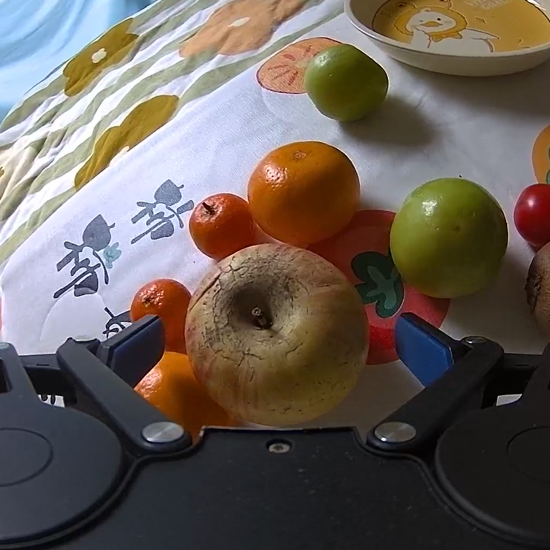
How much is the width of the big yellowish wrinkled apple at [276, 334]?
About 6.8 cm, judging by the image.
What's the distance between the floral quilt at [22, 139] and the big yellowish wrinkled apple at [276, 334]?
Around 106.0 cm, point to point.
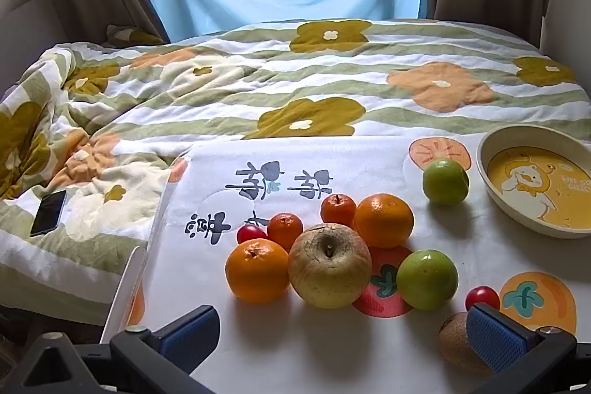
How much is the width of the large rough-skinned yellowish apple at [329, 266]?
About 7.0 cm, judging by the image.
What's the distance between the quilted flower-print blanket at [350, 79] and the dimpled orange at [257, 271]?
Around 79.2 cm, point to point.
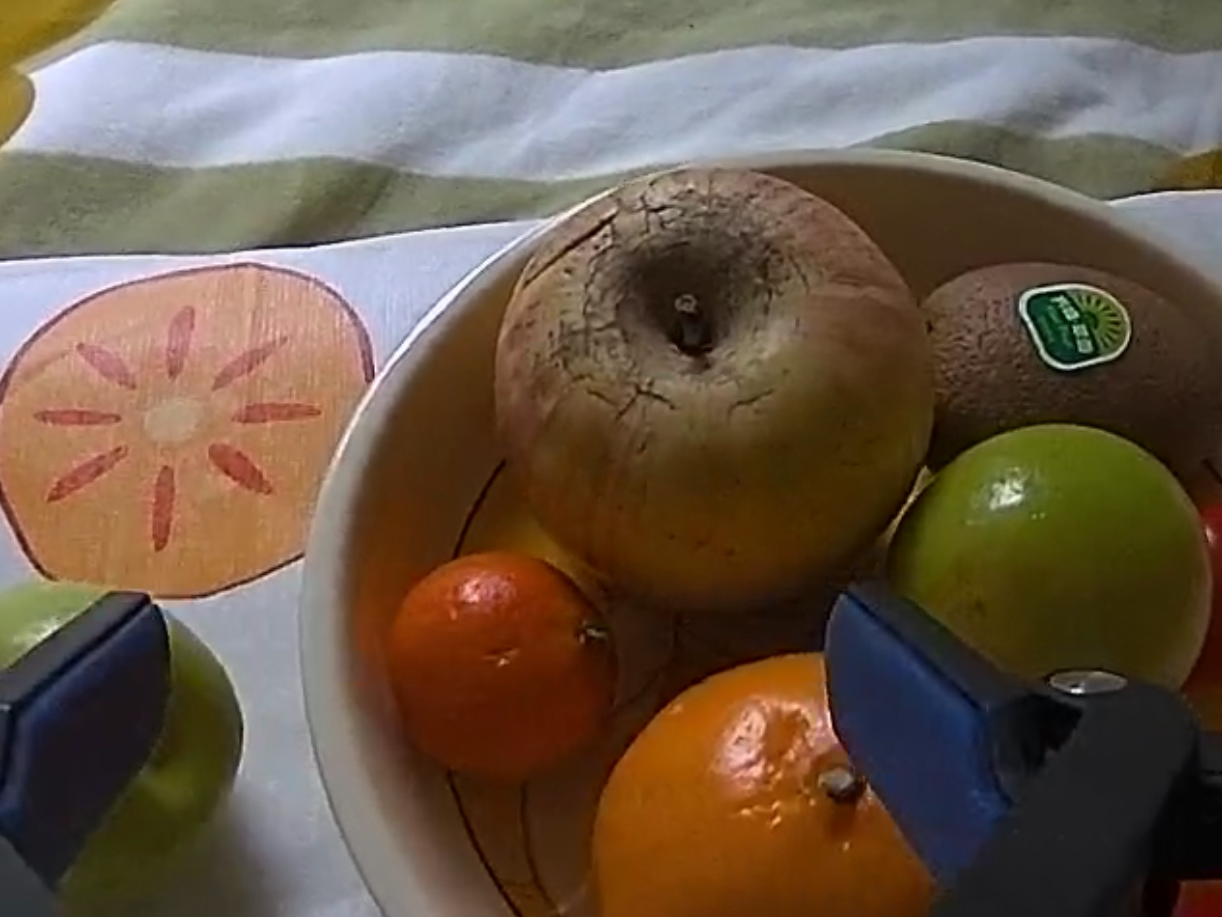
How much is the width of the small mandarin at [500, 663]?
About 3.5 cm, judging by the image.
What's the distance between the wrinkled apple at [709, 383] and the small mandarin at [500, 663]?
Around 5.3 cm, point to point.
